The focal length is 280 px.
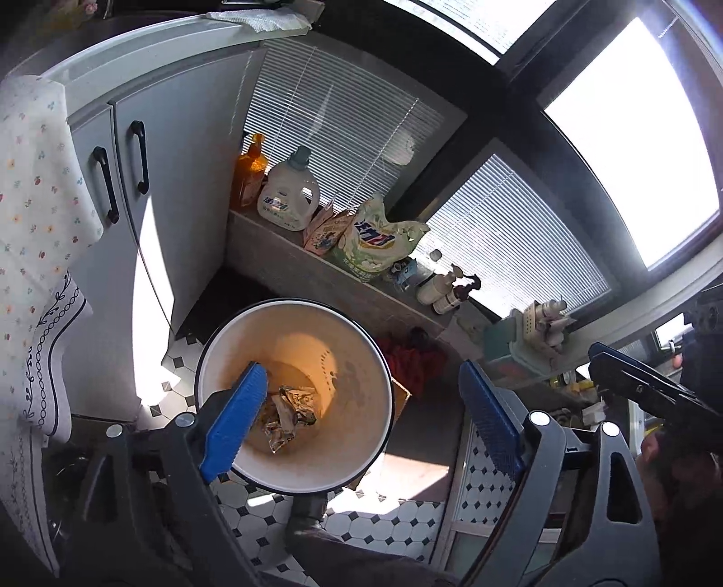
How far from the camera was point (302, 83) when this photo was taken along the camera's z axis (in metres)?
0.52

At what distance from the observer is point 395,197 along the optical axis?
28.48 inches

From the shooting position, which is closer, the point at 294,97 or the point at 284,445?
the point at 284,445

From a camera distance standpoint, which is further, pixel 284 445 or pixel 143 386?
pixel 143 386

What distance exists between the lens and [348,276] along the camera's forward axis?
2.679 feet

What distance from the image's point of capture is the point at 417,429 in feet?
3.52

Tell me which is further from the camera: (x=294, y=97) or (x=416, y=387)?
(x=416, y=387)

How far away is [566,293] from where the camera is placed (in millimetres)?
779

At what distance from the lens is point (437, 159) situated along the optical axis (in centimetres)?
59.9

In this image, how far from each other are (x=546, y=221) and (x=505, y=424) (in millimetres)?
748

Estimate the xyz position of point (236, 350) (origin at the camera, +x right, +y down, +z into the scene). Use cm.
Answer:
(-17.1, 8.4, 34.8)

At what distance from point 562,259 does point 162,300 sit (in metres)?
1.11

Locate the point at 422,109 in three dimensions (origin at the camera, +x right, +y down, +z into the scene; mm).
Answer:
(137, -398, 514)

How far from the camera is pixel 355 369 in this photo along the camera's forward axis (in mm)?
400

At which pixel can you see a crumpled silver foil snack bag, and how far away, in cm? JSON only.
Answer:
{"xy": [289, 413], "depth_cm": 45.5}

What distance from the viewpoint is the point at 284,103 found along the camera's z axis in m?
0.56

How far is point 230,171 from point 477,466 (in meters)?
1.55

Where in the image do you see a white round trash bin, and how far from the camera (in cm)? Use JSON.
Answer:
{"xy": [362, 465], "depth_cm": 27.9}

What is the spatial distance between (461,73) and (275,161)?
54.5 centimetres
